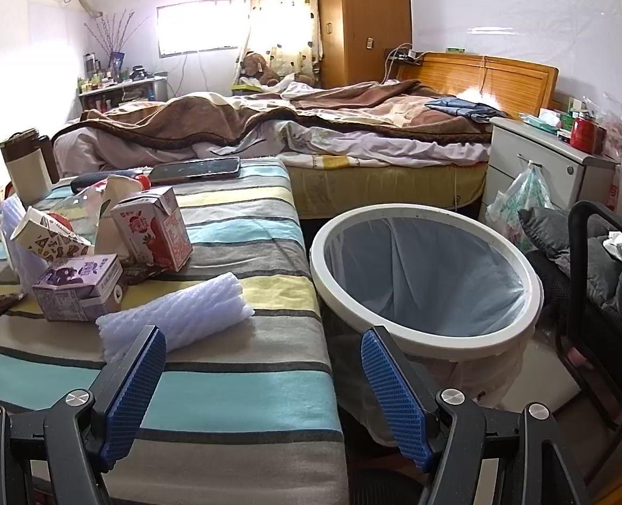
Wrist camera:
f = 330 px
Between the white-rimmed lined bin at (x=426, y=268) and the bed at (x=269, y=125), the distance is 2.4 feet.
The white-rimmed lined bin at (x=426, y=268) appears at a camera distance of 1.4 feet.
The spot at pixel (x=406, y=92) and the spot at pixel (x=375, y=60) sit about 2.2 feet from each other.
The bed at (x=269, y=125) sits 3.1 feet from the camera.
